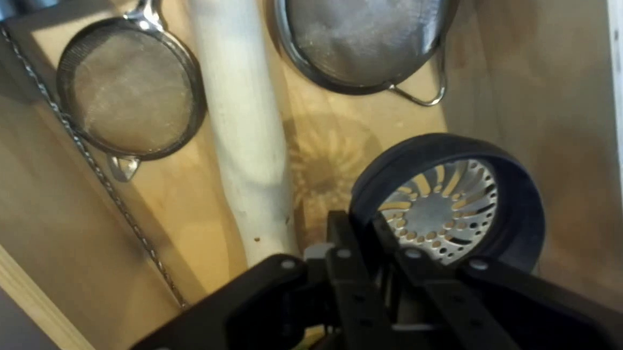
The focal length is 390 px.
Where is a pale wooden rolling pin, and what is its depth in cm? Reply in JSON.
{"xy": [245, 102], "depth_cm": 18.9}
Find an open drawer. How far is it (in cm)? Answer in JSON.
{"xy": [28, 236], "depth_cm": 16.6}
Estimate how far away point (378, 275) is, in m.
0.143
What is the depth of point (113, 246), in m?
0.222
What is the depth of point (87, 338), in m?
0.175
